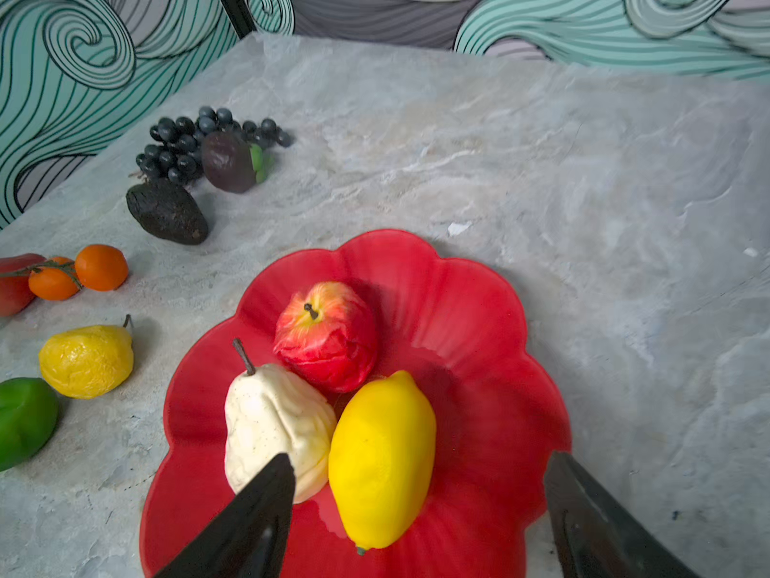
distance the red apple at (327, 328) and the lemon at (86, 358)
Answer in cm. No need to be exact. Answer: 21 centimetres
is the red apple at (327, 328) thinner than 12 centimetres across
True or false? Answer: true
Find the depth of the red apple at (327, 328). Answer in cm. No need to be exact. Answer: 20 centimetres
